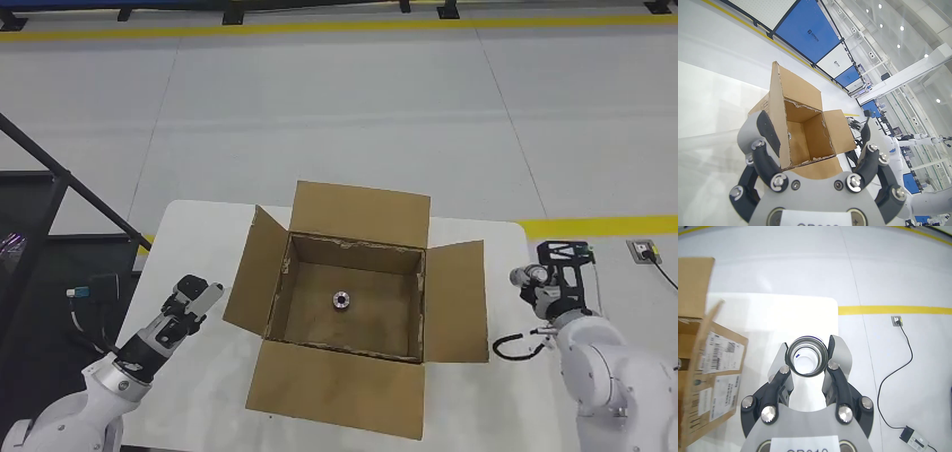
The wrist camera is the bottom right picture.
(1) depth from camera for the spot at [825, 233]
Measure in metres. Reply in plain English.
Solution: In camera coordinates, the spot at [825, 233] has a depth of 1.259 metres.
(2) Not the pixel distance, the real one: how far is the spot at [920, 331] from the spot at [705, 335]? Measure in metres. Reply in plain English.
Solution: The spot at [705, 335] lies at a distance from the spot at [920, 331] of about 1.618 metres.
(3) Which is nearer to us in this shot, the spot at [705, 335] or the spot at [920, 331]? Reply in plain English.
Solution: The spot at [705, 335] and the spot at [920, 331] differ in depth, and the closer of them is the spot at [705, 335].
